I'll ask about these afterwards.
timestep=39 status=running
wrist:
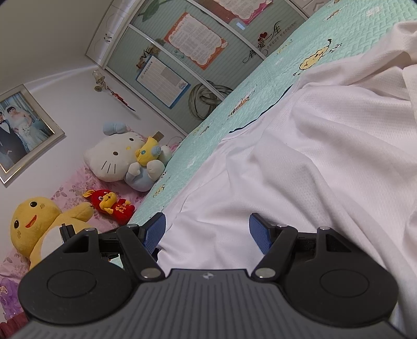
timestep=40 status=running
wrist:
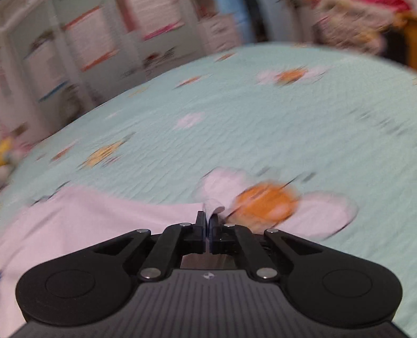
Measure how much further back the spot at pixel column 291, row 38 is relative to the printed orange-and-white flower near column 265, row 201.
166 centimeters
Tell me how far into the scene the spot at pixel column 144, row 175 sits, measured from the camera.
25 centimeters
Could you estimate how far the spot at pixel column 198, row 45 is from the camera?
174 centimeters
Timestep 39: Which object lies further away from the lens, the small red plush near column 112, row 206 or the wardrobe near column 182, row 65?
the wardrobe
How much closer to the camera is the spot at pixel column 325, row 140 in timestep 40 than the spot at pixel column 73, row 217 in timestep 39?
59 centimeters
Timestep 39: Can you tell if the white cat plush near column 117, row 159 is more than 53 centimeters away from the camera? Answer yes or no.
yes
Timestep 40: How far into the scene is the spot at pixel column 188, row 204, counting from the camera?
18 centimeters
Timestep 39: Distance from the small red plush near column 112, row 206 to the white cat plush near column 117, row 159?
31 centimeters
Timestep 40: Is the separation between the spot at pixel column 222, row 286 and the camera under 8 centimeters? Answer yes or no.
yes
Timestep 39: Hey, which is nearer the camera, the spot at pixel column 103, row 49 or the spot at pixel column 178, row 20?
the spot at pixel column 178, row 20
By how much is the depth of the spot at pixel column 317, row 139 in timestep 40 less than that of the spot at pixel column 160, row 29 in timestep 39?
158 centimeters
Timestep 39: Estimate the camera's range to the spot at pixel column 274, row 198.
14 centimeters
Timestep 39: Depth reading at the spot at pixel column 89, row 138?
155 centimeters
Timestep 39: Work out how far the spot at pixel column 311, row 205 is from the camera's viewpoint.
10 centimeters
